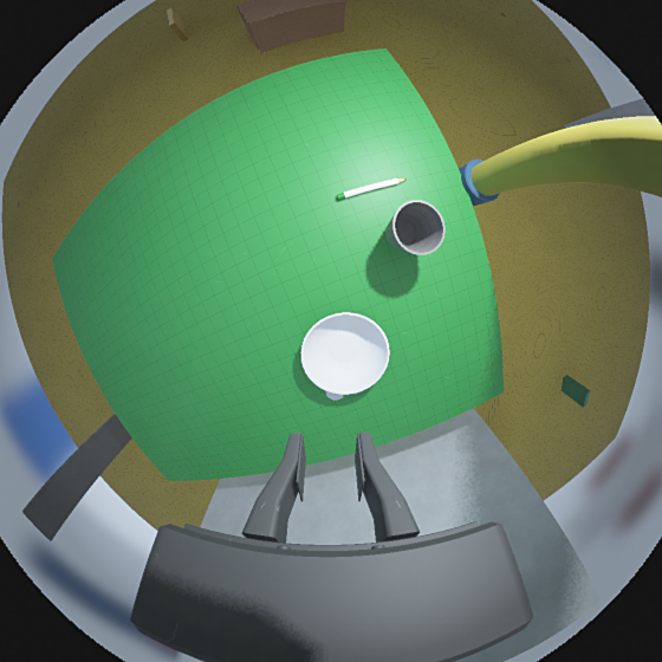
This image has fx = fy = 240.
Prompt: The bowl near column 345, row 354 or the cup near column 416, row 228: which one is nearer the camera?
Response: the cup

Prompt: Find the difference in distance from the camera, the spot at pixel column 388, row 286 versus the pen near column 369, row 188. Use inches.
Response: 2.5 inches

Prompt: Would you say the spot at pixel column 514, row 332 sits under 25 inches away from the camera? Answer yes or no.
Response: no

